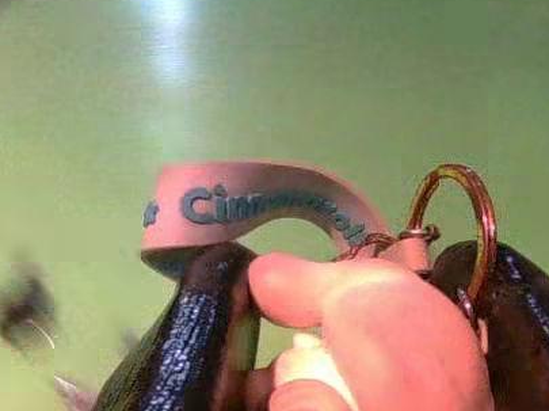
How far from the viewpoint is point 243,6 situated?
1.265 feet

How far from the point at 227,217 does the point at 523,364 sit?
5.6cm

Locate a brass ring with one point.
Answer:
(458, 220)

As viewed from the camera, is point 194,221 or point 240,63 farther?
point 240,63

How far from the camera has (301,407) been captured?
0.235ft

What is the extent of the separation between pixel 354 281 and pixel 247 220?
0.099 feet

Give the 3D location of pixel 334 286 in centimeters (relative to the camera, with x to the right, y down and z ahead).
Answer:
(0.9, 1.2, 8.0)

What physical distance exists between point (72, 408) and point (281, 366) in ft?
0.408

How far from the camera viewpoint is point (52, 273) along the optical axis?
8.71 inches

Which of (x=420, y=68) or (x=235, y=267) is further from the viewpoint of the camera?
(x=420, y=68)

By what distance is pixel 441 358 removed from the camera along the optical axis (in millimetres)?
67

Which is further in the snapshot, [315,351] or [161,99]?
[161,99]

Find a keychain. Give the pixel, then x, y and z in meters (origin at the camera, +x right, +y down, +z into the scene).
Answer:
(369, 376), at (0.012, 0.022, 0.069)

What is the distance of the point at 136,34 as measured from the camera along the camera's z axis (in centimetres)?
37.0

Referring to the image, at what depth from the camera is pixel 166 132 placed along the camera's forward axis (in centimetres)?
28.7

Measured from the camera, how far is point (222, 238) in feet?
0.327

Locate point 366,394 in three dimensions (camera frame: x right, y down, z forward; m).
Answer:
(0.012, 0.025, 0.069)

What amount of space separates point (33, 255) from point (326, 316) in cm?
18.5

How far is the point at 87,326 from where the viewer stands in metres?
0.201
